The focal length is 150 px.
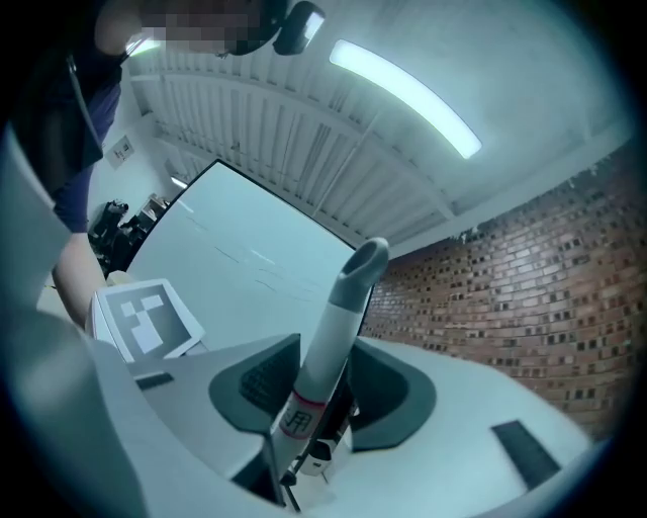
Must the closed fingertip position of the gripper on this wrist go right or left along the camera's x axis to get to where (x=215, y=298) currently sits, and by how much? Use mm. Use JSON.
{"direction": "left", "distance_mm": 446}

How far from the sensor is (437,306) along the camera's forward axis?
1.172 meters

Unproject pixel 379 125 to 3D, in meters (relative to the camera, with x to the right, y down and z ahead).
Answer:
(0.557, -1.242, 1.147)

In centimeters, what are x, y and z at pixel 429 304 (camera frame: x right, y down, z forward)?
(104.9, 47.6, 126.5)

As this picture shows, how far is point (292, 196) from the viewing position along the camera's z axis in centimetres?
266.9

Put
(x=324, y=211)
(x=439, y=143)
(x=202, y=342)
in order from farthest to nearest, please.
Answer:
1. (x=324, y=211)
2. (x=439, y=143)
3. (x=202, y=342)

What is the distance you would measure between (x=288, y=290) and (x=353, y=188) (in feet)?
5.916

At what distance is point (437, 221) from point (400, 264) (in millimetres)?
761

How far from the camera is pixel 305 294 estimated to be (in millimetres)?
747

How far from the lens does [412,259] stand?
1.794 m

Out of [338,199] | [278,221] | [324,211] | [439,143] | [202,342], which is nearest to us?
[202,342]

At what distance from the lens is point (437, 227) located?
1628 millimetres

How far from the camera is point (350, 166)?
171.2 cm

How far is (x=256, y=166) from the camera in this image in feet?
7.680

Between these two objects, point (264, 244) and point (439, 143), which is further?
point (439, 143)

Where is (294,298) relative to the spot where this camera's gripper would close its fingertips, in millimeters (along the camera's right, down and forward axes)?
(-124, 160, 610)

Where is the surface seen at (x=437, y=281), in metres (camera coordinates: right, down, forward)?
(1.161, 0.267, 1.300)

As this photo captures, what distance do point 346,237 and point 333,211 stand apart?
531 mm

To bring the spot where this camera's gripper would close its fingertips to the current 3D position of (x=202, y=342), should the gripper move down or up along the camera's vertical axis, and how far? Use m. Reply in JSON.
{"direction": "down", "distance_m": 0.316}

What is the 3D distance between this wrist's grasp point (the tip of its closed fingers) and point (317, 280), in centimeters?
69.2

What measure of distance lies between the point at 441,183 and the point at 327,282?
1712mm

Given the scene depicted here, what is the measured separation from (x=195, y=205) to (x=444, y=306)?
191.1cm

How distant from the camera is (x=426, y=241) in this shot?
1.717m

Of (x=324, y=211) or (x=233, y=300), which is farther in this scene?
(x=324, y=211)

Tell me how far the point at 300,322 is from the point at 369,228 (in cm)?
227.9

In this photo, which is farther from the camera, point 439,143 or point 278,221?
point 439,143

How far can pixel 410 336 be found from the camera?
49.22 inches
